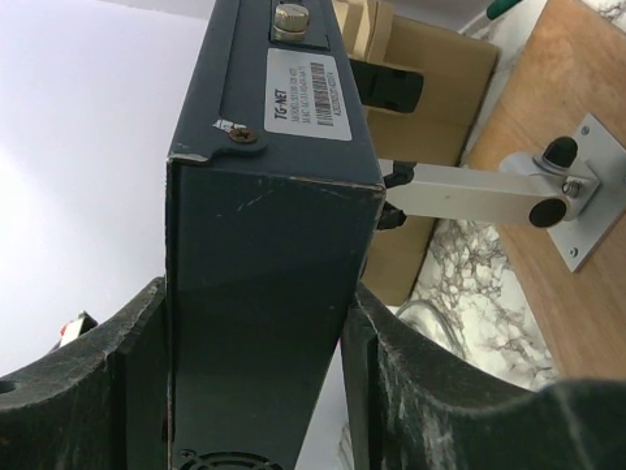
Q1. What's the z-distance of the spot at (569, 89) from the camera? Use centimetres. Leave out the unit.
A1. 48.6

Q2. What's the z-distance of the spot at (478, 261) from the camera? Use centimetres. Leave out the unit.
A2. 62.7

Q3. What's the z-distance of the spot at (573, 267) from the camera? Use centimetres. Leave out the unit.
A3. 43.2

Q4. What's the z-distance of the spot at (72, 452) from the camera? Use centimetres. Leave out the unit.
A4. 6.5

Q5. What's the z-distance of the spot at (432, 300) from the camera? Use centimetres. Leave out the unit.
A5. 73.7

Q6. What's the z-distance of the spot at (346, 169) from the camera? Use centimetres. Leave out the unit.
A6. 10.4

